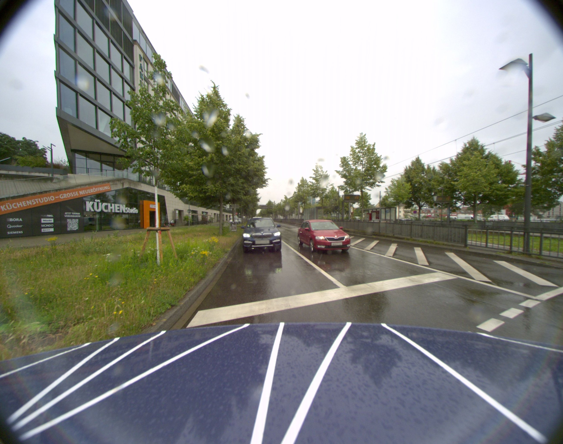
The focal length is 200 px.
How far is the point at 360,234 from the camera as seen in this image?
52.6 ft

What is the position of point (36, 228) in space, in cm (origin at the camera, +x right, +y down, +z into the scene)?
(-1851, 30, 1489)

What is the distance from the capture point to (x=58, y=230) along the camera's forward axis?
53.8 ft

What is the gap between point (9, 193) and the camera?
1430 centimetres

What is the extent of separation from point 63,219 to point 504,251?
95.7 feet

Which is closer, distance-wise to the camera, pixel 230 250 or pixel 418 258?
pixel 418 258

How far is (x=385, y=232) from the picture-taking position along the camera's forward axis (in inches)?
518

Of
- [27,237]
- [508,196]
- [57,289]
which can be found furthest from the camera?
[508,196]

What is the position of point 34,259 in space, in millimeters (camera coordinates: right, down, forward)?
(-7915, 1134, 6306)

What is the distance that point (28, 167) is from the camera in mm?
18411

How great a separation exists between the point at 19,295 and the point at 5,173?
2445 cm

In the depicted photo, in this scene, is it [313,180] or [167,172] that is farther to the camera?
[313,180]

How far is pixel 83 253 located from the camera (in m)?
6.93

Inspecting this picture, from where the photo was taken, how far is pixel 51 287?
3533 millimetres

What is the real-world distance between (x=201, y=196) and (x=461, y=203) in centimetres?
3847

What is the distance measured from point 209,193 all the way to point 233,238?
12.3 ft

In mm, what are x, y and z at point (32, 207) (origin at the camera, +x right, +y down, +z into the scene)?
(-18459, -1212, 14593)

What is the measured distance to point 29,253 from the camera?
24.8 feet

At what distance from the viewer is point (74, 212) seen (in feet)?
58.2

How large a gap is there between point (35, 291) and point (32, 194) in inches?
711

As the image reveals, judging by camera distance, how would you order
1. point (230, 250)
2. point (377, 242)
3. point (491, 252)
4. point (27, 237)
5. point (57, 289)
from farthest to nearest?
point (27, 237) → point (377, 242) → point (230, 250) → point (491, 252) → point (57, 289)

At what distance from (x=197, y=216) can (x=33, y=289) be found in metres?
49.9

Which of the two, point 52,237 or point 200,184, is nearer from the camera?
point 200,184
